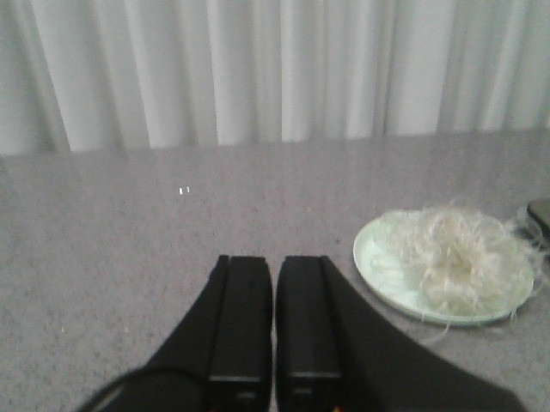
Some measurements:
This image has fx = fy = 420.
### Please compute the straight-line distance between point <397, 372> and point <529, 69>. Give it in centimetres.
roughly 89.8 centimeters

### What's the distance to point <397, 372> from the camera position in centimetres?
Its depth is about 6.5 centimeters.

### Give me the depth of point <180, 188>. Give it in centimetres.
Somewhere near 68.0 centimeters.

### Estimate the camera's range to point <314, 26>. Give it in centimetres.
Roughly 74.2 centimeters.

